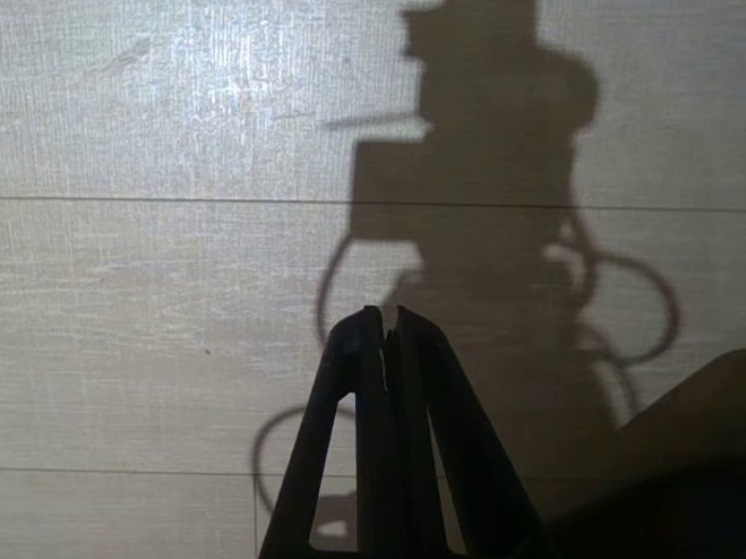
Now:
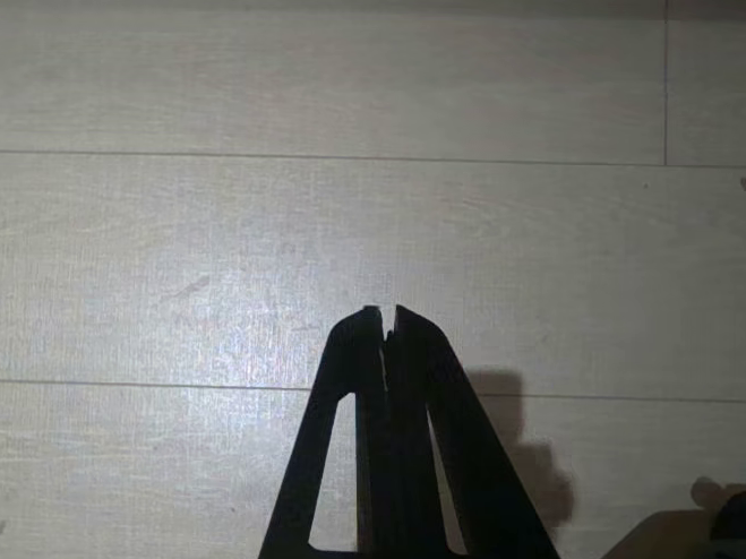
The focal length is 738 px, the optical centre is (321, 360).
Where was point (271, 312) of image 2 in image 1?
[242, 93]
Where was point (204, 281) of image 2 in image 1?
[142, 45]
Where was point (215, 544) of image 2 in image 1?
[189, 392]
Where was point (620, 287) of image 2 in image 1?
out of view
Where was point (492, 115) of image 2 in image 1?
out of view
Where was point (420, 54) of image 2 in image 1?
out of view
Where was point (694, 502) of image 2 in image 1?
out of view
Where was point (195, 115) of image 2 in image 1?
out of view
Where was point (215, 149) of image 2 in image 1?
out of view
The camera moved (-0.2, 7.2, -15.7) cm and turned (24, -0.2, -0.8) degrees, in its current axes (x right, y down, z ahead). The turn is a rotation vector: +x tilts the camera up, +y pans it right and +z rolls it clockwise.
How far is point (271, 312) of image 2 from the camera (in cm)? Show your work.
Same point in image 1: (242, 93)
Lens distortion: small
Corrected for the turn = (242, 93) rotated by (-24, 0.2, 0.8) degrees = (251, 412)
Parallax in y = 412 - 312 = 100 px
Pixels from centre = 412 - 360 = 52 px
Depth = (focal length * move down - pixels from centre * move ahead) / parallax = (738 * 7.2 - 52 * (-15.7)) / 100 = (5313.6 - (-816.4)) / 100 = 6130 / 100 = 61.3 cm
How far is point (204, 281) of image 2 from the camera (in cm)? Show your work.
Same point in image 1: (142, 45)
Lens distortion: small
Corrected for the turn = (142, 45) rotated by (-24, 0.2, 0.8) degrees = (161, 369)
Parallax in y = 369 - 281 = 88 px
Pixels from centre = 369 - 360 = 9 px
Depth = (focal length * move down - pixels from centre * move ahead) / parallax = (738 * 7.2 - 9 * (-15.7)) / 88 = (5313.6 - (-141.3)) / 88 = 5454.9 / 88 = 62.0 cm
